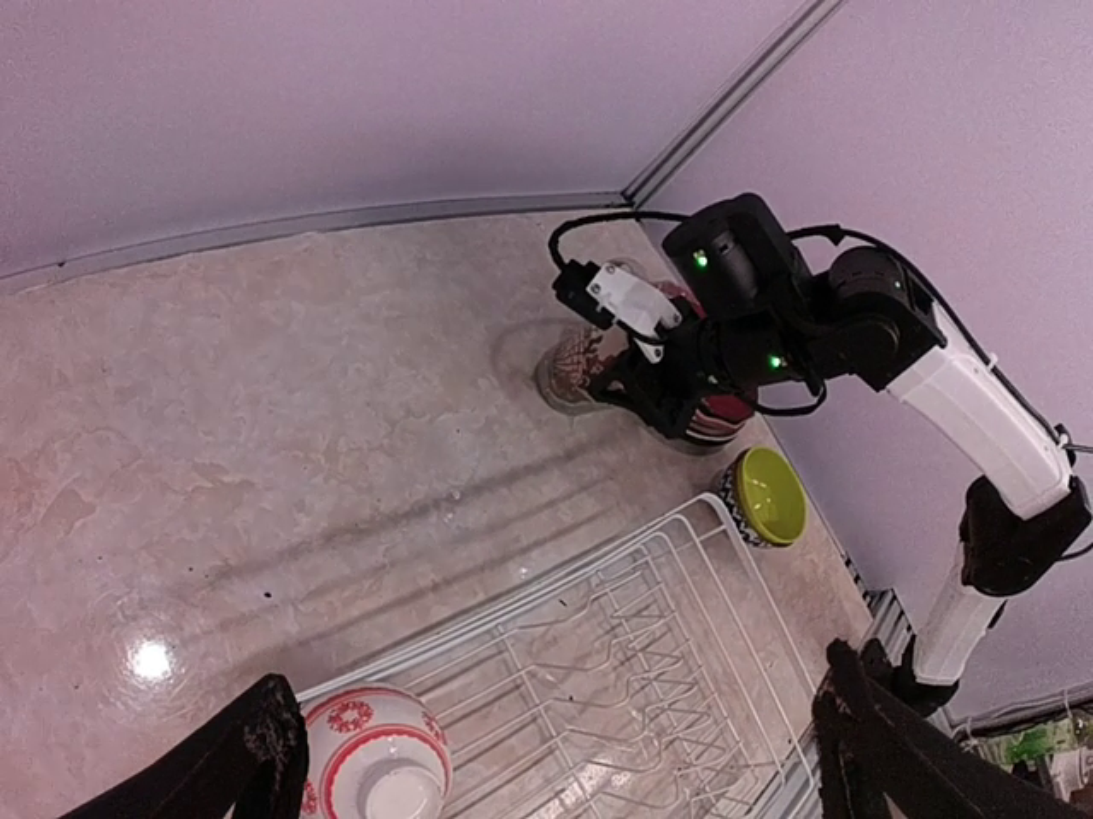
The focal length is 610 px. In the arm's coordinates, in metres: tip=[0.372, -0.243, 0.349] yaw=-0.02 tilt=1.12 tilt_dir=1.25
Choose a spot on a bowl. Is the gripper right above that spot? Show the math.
Bowl: pixel (381, 763)
Where the gripper would land: (290, 732)
Error right in the picture ≈ 0.039 m
Error up in the picture ≈ -0.014 m
Picture right, in the arm's axes = (cos(yaw), sin(yaw)) = (cos(-0.02), sin(-0.02)) = (1.000, -0.020)
Picture up, in the arm's axes = (-sin(yaw), cos(yaw)) = (0.020, 1.000)
Move = error right × picture right + error up × picture up = 0.039 × (1.000, -0.020) + (-0.014) × (0.020, 1.000) = (0.039, -0.015) m
Target = tip + move = (0.372, -0.243) + (0.039, -0.015) = (0.411, -0.258) m
Length of the move = √(0.039² + (-0.015)²) = 0.042 m
Lined up (within 0.02 m)? 0.042 ≥ 0.02, so no
